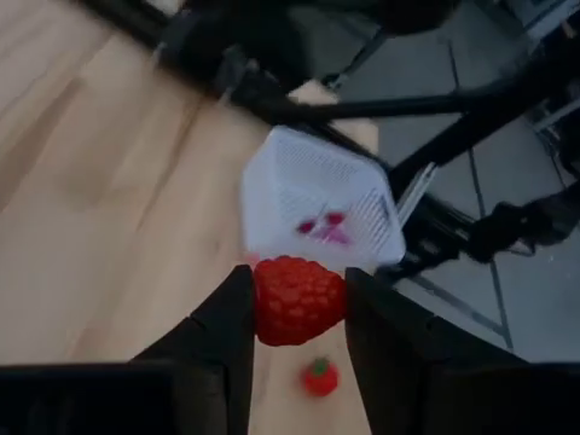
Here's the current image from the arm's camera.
Compare the small red bumpy berry near (299, 300) with the spot at (435, 76): which one is closer to the camera? Answer: Closer: the small red bumpy berry near (299, 300)
Compare the spot at (243, 69) with the spot at (65, 74): which one is closer to the camera? Answer: Closer: the spot at (65, 74)
Compare the spot at (267, 323) with the spot at (342, 331): which one is closer to the camera? Answer: Closer: the spot at (267, 323)
